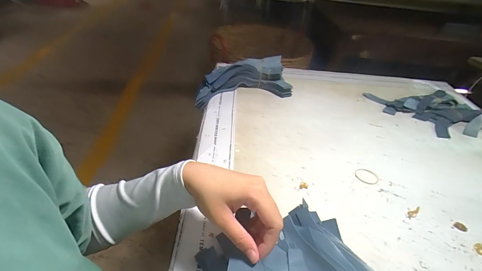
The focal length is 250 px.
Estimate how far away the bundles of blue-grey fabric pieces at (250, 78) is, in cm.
60.9
